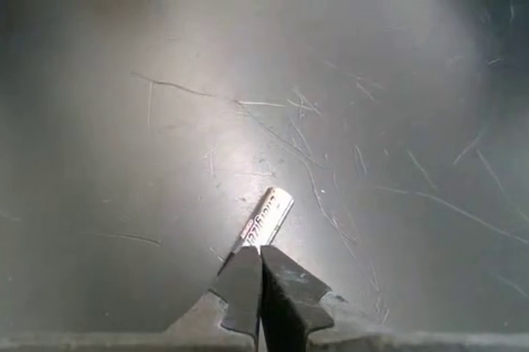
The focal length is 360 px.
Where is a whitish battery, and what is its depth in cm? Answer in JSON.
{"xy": [267, 215], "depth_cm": 16.2}
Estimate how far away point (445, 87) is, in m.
0.199
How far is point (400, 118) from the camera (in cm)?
19.2
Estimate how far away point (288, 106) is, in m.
0.191
